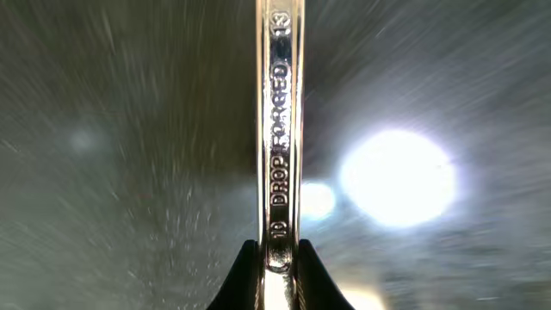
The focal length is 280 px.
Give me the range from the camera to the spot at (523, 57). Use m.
0.104m.
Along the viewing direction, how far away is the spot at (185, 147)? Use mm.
124mm.
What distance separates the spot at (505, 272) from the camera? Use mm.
140mm.
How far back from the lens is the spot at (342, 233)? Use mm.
138mm.
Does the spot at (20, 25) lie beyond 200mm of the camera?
No.
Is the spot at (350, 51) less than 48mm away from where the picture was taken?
No.
